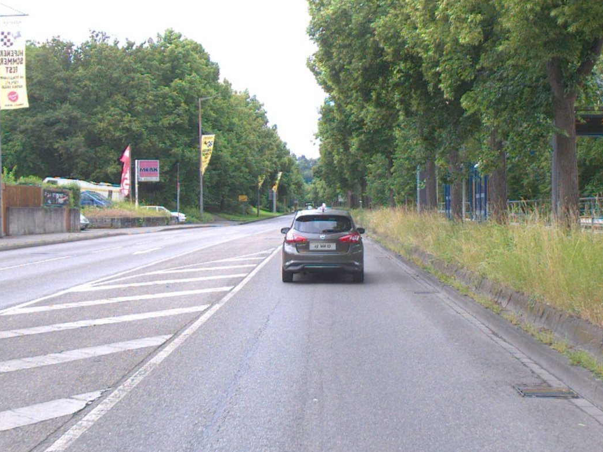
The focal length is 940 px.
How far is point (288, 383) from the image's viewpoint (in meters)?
8.21

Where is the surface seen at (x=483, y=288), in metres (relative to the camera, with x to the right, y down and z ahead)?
(3.14, 1.02, 16.03)

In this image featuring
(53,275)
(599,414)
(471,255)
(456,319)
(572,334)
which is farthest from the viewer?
(53,275)

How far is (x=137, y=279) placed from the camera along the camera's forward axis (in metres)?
20.5

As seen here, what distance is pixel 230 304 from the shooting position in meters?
15.4

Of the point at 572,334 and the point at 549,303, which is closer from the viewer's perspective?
the point at 572,334

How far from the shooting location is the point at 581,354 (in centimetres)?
863

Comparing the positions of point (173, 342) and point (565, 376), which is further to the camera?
point (173, 342)

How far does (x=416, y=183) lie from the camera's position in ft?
166

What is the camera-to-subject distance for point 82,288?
17.9m

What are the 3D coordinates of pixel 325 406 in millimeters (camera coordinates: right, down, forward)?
(193, 1347, 7370)

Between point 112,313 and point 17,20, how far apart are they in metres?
28.3

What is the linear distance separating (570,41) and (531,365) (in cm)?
885

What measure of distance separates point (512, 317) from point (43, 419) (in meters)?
7.01

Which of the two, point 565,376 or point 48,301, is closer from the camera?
point 565,376

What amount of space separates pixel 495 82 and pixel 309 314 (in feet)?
26.1

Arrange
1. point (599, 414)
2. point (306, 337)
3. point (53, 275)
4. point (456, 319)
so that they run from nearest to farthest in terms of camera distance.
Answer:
point (599, 414)
point (306, 337)
point (456, 319)
point (53, 275)

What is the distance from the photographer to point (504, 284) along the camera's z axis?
14.4m

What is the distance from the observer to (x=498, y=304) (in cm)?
1361

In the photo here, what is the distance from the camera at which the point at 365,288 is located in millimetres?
18713

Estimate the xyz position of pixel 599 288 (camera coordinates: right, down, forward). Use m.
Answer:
(3.05, 0.61, 9.47)

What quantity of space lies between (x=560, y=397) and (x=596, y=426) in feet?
3.61

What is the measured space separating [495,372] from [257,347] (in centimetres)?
284
